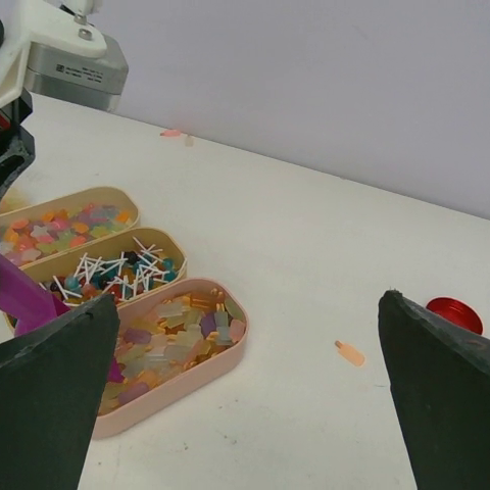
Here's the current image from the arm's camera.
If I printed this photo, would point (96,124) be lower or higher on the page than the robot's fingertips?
higher

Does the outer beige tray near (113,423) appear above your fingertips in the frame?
no

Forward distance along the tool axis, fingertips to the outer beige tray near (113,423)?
about 4 centimeters

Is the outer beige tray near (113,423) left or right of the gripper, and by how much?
left: 11 centimeters

